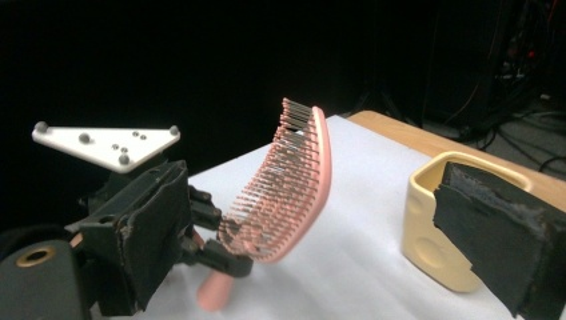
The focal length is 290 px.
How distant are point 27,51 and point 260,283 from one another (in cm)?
100.9

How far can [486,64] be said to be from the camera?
1306 millimetres

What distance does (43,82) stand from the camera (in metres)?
0.902

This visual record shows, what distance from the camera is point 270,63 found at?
1.302 meters

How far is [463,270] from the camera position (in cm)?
26.1

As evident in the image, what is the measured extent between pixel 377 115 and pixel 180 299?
1.780 feet

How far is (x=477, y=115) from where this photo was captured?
4.762ft

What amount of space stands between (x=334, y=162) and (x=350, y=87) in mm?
1198

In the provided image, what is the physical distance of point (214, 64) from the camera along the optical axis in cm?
117.9

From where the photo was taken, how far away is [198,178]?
0.525 m

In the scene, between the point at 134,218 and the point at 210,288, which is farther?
the point at 210,288

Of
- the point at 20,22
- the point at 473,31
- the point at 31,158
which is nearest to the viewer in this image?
the point at 20,22

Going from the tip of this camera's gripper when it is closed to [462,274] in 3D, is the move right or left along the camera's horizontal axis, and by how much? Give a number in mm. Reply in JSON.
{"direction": "right", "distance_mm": 157}

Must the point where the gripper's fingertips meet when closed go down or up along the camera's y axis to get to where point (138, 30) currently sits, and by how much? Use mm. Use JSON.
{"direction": "up", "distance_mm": 449}

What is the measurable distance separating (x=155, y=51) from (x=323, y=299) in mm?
1042

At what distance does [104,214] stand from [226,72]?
4.044 ft

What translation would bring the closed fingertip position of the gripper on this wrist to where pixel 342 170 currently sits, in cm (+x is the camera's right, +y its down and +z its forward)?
(9.1, 1.1, 37.1)

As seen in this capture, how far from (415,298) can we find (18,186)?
125.1 cm

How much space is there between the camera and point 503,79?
146.3 cm

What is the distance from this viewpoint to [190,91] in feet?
3.867

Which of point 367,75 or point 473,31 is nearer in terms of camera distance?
point 473,31

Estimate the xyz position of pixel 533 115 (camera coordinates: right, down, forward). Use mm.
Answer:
(1431, -253, 1644)

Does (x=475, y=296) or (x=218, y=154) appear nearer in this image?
(x=475, y=296)

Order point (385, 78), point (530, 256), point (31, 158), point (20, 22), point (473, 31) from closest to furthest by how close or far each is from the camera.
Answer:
point (530, 256) < point (20, 22) < point (31, 158) < point (473, 31) < point (385, 78)

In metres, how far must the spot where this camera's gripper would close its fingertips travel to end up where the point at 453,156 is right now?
0.251

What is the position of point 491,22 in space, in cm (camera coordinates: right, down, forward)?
(87.8, -57.8, 120.8)

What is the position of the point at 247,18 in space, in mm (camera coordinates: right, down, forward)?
(-140, -567, 1157)
